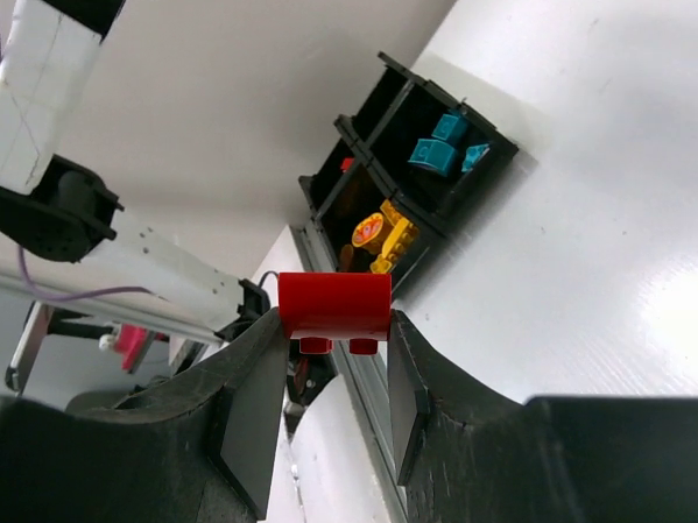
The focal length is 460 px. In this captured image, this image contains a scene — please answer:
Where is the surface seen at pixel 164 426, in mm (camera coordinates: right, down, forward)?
(-22, 20, 54)

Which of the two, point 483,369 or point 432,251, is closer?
point 483,369

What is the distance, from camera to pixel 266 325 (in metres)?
0.124

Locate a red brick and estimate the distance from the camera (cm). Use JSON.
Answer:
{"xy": [333, 301], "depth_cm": 12.8}

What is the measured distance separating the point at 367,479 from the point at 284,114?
1.939 feet

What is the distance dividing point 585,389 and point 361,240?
343 mm

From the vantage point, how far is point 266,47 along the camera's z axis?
72.8 cm

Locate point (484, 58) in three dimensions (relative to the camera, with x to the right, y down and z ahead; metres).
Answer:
(0.181, -0.271, 0.605)

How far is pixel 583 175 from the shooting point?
422 millimetres

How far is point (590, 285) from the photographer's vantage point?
0.380 meters

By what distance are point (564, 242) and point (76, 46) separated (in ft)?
1.419

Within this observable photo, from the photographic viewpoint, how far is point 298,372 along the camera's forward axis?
0.675 meters

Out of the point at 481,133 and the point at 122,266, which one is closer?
the point at 122,266

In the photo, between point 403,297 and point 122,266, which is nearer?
point 122,266

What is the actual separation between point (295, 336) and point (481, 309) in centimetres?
36.4

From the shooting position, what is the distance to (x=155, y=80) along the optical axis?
2.341ft

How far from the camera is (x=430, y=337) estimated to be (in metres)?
0.511

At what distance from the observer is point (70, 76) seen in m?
0.356
